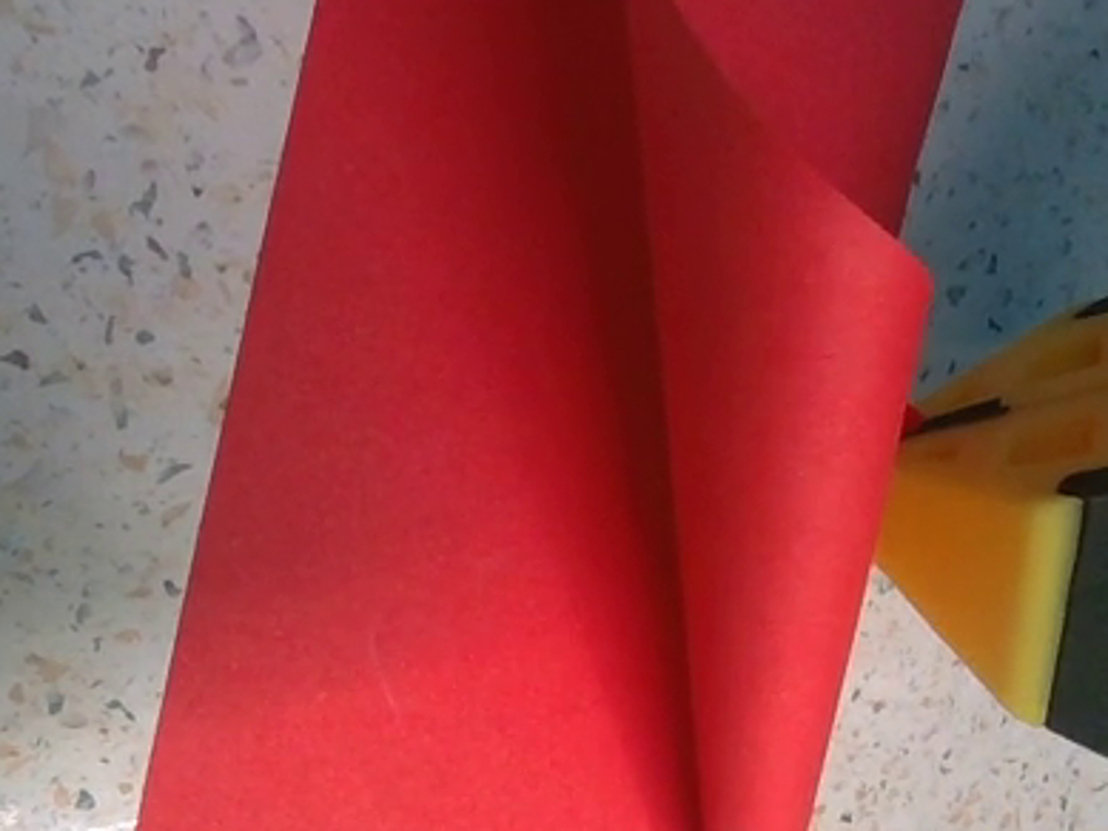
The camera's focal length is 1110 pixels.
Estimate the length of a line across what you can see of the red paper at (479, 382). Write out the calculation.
True size ≈ 7.4 cm
Edge pixels: (247, 332), (887, 472)
Apparent size = √((887 − 247)² + (472 − 332)²) = 655 px
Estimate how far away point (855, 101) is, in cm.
16.1
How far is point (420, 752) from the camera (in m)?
0.146
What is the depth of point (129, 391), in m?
0.120
